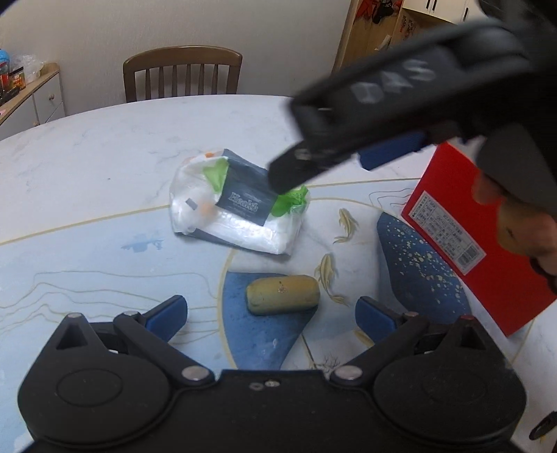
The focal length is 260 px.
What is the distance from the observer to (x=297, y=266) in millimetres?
210

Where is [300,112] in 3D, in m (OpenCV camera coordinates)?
(0.008, -0.037, 0.071)

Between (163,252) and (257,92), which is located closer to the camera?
(163,252)

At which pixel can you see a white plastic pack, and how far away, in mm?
[236,213], 204 mm

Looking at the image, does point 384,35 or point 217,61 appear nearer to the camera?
point 217,61

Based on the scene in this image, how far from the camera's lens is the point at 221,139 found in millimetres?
324

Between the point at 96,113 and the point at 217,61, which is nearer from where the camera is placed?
the point at 96,113

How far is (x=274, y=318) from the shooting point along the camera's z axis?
0.175 m

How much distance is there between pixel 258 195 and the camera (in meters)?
0.196

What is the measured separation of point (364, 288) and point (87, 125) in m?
0.457

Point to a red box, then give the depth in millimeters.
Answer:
[487, 250], 197 millimeters

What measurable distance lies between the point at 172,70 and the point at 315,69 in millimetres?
709

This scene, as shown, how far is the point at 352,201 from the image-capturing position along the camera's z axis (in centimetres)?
28.1

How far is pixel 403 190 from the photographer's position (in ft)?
1.067

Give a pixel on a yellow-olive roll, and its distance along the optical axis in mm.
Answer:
[282,294], 169 mm

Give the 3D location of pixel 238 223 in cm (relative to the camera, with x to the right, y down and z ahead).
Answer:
(-2.8, -1.1, 20.6)

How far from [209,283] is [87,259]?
0.356ft

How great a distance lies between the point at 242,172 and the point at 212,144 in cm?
15.5

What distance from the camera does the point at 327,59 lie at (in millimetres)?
1075

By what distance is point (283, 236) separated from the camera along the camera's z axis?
0.658 feet
